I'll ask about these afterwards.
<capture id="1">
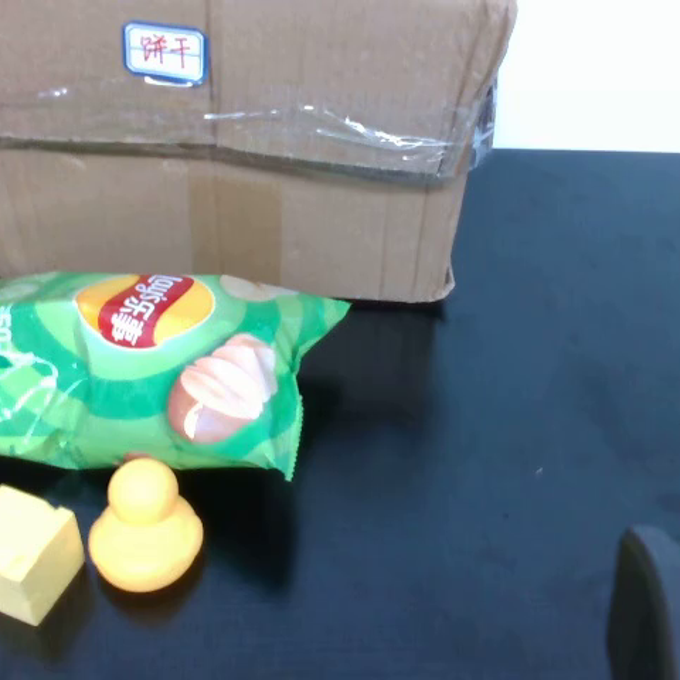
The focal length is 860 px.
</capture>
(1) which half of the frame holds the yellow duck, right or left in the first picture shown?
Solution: left
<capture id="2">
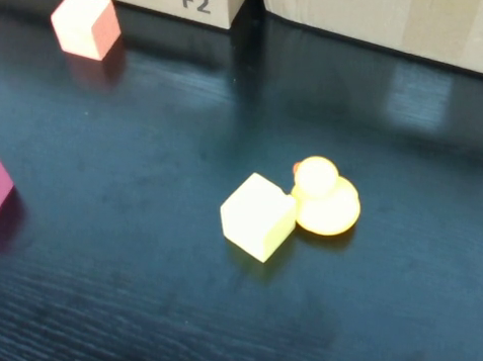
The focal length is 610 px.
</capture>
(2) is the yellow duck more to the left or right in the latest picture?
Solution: right
